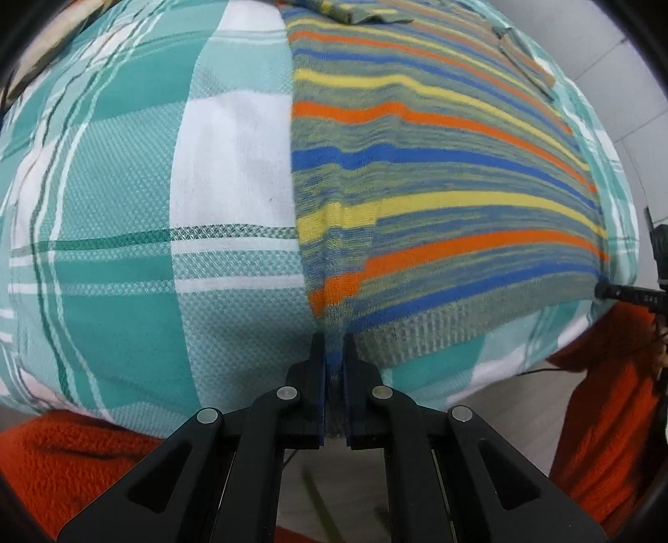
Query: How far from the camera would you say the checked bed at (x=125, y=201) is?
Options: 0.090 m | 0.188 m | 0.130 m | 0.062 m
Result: 0.090 m
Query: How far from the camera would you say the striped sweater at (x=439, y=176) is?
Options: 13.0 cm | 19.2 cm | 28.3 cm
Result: 13.0 cm
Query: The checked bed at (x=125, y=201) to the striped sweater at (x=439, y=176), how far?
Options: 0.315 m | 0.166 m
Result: 0.166 m
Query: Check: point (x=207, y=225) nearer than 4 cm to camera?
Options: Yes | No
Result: No
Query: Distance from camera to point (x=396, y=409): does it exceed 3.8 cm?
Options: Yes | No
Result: Yes
